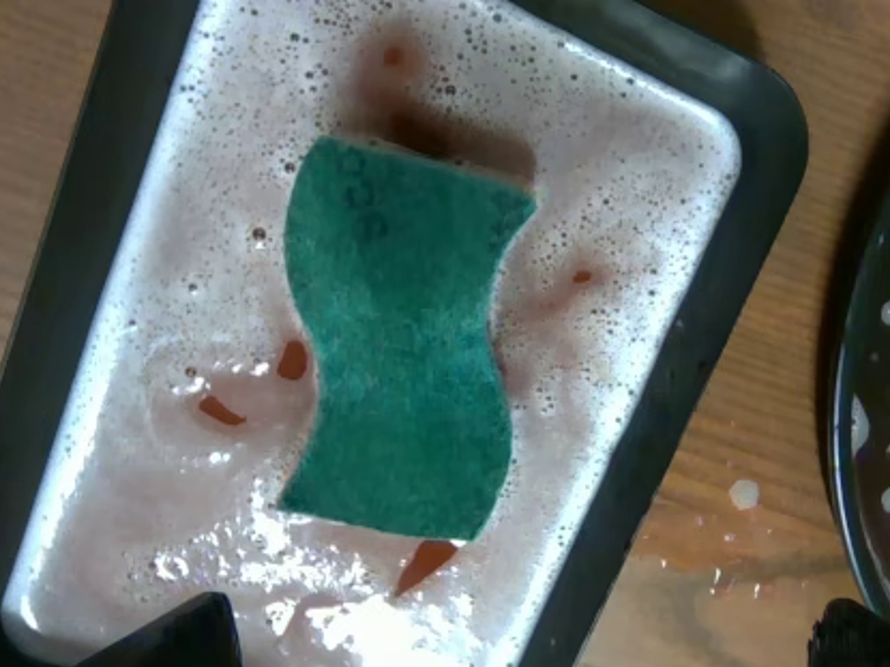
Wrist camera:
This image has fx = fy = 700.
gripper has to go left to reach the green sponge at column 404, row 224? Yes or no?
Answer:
yes
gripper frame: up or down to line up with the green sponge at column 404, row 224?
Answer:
up
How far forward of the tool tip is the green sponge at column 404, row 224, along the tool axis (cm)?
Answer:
12.6 centimetres
